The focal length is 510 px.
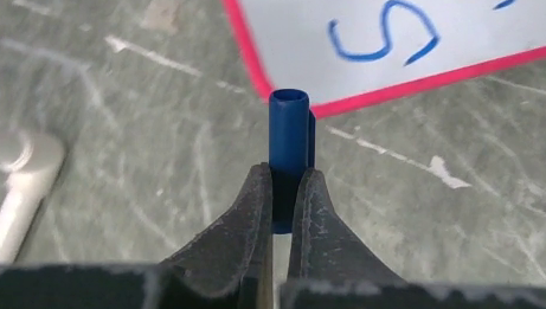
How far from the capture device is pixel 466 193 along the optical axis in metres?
0.356

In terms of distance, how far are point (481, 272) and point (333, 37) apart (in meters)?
0.211

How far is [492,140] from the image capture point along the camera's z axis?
35.4cm

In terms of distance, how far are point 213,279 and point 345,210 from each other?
31.1cm

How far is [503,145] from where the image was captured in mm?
351

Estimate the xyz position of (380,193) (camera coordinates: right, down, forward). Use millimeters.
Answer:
(80, 28, 373)

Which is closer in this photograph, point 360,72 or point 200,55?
point 360,72

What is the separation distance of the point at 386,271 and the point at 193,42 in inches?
14.92

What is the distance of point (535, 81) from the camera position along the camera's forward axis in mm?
349

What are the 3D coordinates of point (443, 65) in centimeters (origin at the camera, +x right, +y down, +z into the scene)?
(8.6, -4.5, 25.0)

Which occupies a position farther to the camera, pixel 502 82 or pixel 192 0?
pixel 192 0

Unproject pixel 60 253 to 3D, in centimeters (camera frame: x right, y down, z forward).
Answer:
(-17.4, 8.2, 44.4)

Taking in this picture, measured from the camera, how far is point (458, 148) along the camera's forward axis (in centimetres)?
36.0

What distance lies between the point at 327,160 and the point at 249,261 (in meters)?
0.307

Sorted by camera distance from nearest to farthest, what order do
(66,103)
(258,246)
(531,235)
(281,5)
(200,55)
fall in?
(258,246) → (281,5) → (531,235) → (200,55) → (66,103)

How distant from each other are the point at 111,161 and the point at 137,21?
0.122m

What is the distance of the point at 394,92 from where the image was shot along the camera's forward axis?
0.780ft

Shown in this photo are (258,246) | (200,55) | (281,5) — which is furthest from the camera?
(200,55)

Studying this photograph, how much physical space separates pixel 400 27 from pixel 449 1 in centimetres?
3.8

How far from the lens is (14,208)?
1.407 feet

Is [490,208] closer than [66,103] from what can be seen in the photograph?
Yes

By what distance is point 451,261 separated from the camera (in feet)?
1.162

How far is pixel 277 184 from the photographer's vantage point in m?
0.136
